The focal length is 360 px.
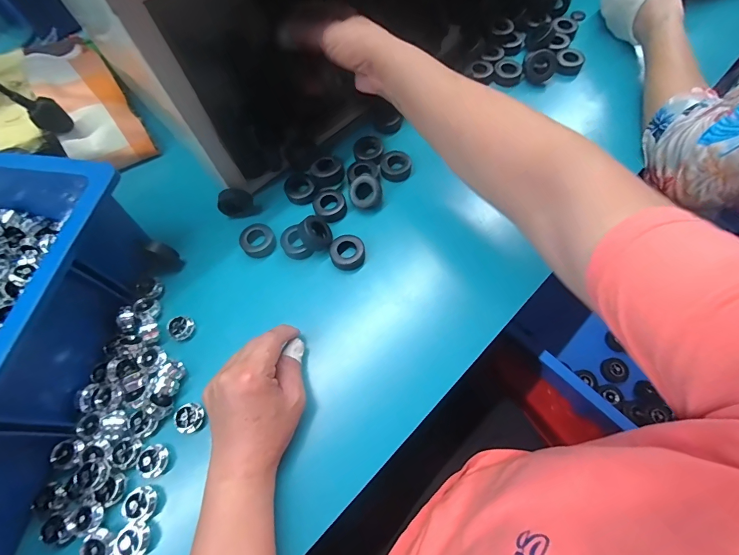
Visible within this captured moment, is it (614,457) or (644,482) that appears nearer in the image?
(644,482)

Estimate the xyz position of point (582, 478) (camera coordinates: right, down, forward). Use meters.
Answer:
(0.139, 0.132, 0.236)

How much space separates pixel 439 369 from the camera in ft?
1.117

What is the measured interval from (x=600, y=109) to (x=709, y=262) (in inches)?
15.69

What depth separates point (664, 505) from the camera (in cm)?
18.0

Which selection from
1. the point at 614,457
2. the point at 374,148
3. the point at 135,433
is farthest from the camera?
the point at 374,148

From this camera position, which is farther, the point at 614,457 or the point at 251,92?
the point at 251,92

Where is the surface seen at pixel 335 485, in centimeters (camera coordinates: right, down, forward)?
(-2.9, 17.9, 31.0)

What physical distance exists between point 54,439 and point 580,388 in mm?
593

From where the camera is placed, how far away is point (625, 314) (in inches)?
8.52

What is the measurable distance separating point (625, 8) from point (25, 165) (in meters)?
0.738

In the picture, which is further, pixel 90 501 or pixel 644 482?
pixel 90 501

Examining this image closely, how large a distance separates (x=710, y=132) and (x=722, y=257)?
250 mm

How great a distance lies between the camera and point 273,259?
400mm

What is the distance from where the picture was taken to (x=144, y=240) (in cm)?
39.1

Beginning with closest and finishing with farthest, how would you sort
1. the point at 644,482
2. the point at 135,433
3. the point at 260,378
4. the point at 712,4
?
1. the point at 644,482
2. the point at 260,378
3. the point at 135,433
4. the point at 712,4

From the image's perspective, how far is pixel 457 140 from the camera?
1.032ft

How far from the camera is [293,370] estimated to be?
318mm

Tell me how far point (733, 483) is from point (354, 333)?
0.886 feet

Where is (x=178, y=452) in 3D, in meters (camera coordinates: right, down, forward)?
(-0.174, 0.159, 0.328)

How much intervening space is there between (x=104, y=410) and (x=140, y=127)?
34.4cm

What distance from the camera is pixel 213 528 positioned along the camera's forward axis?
0.867 ft

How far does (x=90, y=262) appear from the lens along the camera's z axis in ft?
1.035
